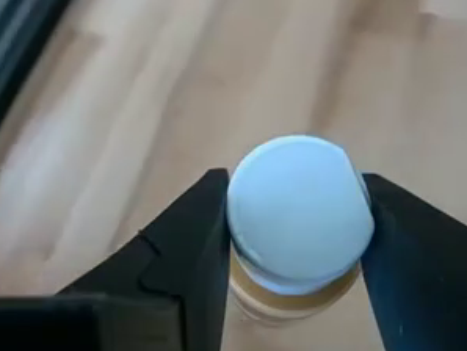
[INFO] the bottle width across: 1.0 in
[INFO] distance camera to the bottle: 3.6 in
